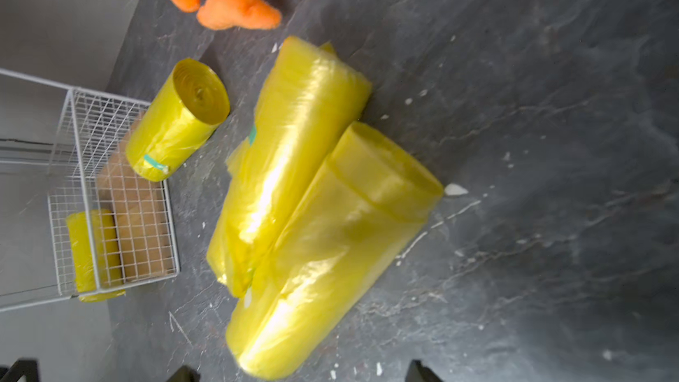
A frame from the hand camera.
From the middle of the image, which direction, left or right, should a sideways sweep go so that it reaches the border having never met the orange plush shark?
right

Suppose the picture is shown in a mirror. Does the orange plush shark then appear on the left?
no

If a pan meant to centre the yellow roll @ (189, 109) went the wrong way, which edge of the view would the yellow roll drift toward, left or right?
left

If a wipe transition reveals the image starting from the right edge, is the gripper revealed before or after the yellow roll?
before

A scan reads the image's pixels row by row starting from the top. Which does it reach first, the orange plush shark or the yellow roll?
the orange plush shark

